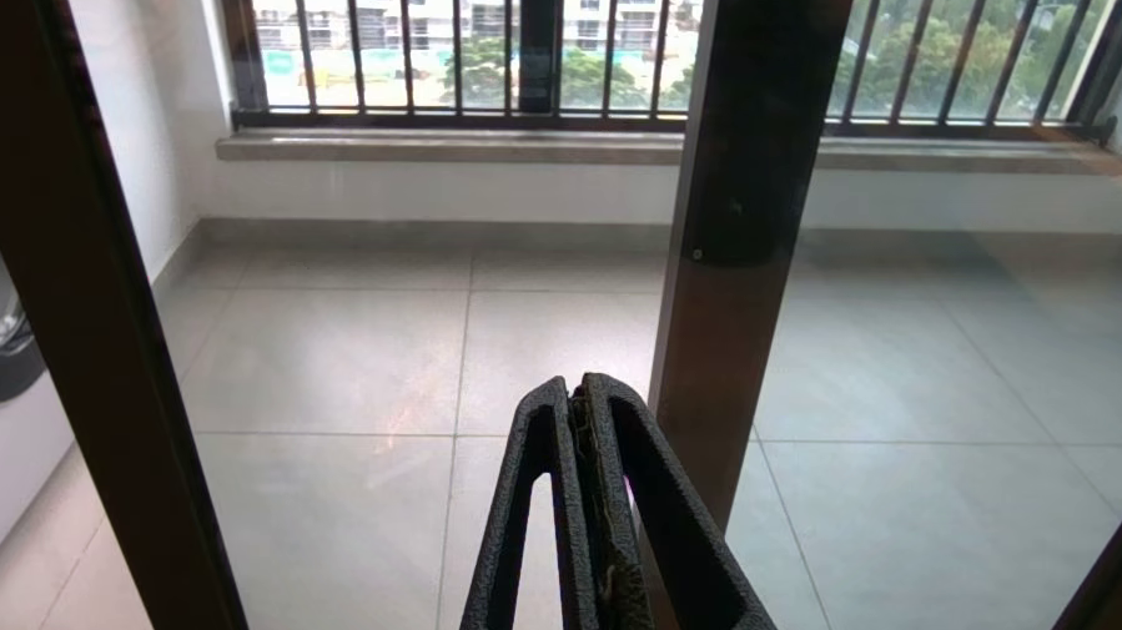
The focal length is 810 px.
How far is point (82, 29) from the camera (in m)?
0.484
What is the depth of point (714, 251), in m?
0.589
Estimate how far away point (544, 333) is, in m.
0.627
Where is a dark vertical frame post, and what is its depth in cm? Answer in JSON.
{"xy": [773, 34], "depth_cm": 49.4}
